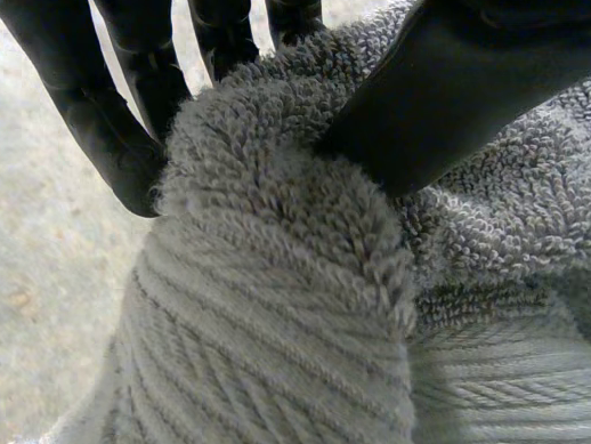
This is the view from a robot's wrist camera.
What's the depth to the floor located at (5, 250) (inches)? 23.0 in or so.
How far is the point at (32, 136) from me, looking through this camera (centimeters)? Maybe 61.6 cm.
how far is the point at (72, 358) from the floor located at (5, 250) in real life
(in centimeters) I get 17.4 cm.
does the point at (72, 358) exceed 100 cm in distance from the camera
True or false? False.
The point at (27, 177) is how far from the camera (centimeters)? Depth: 60.7 cm.
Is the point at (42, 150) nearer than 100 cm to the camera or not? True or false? True.
